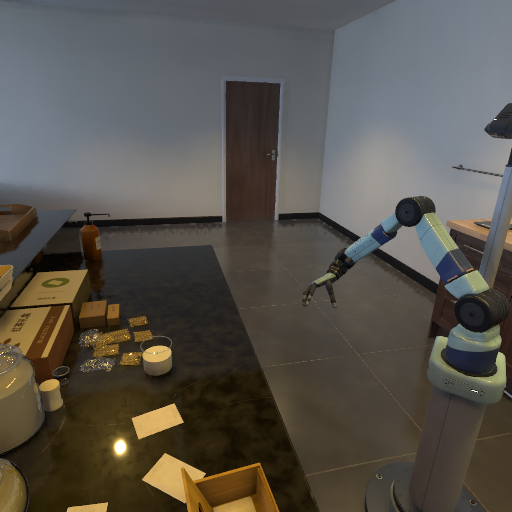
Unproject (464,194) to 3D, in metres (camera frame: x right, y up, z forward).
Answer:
(1.754, 0.517, 3.127)

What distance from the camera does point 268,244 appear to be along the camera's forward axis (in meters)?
4.79

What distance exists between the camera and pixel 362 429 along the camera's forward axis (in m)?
1.96

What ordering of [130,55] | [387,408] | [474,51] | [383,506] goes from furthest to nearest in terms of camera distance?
[130,55] > [474,51] > [387,408] > [383,506]

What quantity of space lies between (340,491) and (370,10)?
4.71m

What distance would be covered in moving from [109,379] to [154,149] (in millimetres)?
4669

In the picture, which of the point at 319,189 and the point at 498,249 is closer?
the point at 498,249

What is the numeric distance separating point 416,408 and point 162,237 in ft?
12.26

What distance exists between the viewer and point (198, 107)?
5.12m

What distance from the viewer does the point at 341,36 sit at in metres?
5.02

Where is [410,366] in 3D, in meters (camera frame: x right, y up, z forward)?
(1.027, -0.735, 2.471)

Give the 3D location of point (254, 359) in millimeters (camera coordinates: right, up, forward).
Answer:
(-4, -303, 1088)

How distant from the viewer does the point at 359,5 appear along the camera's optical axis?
4052 millimetres

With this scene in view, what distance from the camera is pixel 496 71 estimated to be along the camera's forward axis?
2.76 metres

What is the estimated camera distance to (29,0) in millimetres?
4187

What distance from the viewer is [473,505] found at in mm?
1533

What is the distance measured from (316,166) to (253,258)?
2.30 m

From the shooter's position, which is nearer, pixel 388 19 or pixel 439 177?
pixel 439 177

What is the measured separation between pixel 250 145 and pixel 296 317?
3250 mm

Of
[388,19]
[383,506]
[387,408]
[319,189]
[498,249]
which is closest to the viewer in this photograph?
[498,249]

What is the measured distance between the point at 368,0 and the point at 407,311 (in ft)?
10.55

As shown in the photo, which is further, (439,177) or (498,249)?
(439,177)

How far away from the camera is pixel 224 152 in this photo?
5398 millimetres
